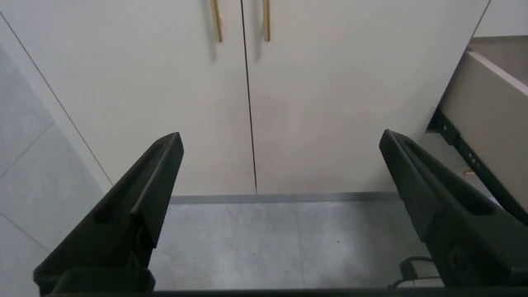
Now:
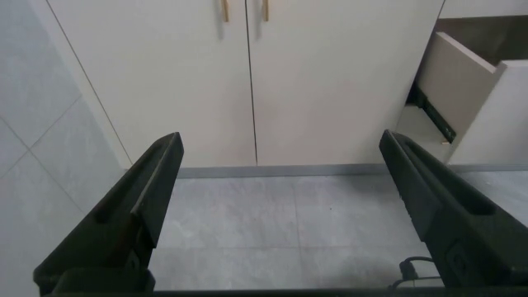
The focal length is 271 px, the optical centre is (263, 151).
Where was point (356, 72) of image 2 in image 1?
[372, 96]
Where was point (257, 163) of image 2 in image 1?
[257, 191]
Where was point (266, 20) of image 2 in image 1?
[267, 40]
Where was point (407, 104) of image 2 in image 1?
[429, 130]
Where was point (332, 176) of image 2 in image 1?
[339, 203]
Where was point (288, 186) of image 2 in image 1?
[291, 214]
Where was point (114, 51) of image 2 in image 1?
[88, 74]
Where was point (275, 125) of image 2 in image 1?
[278, 153]
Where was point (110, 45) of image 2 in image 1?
[83, 67]
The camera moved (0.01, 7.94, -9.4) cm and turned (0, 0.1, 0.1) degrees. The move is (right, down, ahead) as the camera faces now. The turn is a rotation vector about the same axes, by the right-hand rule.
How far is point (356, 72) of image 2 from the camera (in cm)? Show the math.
Same point in image 1: (372, 96)
Lens distortion: small
Without the rotation = (372, 96) rotated by (0, -0.1, -0.1) degrees = (371, 96)
Parallax in y = 96 − 72 = 24 px
Pixels from centre = 96 − 151 = -55 px
Depth = (focal length × move down − pixels from centre × move ahead) / parallax = (271 × 7.94 − (-55) × (-9.4)) / 24 = (2151.74 − 517) / 24 = 1634.74 / 24 = 68.1 cm
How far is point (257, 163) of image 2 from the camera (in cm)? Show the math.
Same point in image 1: (257, 191)
Lens distortion: small
Without the rotation = (257, 191) rotated by (0, -0.1, -0.1) degrees = (257, 191)
Parallax in y = 191 − 163 = 28 px
Pixels from centre = 191 − 151 = 40 px
Depth = (focal length × move down − pixels from centre × move ahead) / parallax = (271 × 7.94 − 40 × (-9.4)) / 28 = (2151.74 − (-376)) / 28 = 2527.74 / 28 = 90.3 cm
